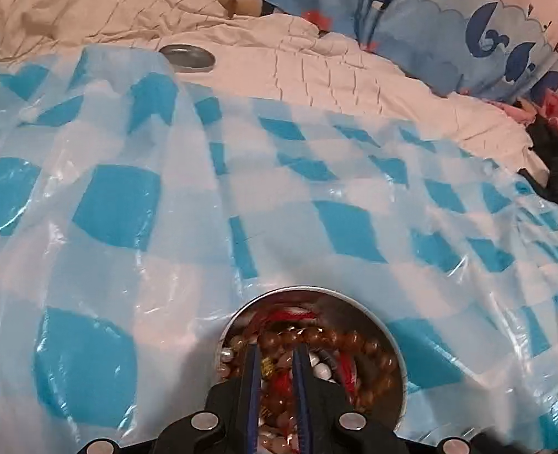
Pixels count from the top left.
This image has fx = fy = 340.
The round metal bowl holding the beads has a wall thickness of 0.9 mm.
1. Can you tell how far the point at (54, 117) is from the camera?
23.5 centimeters
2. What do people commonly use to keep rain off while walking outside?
An umbrella
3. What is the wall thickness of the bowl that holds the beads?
The bowl's wall is 0.9 mm thick.
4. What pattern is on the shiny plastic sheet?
Blue and white checks
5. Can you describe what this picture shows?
A gripper is positioned over a round metal bowl holding brown beads and red strands, on a shiny plastic sheet with pale fabric behind it.
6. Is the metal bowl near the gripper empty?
No, there are beads and other items inside it.
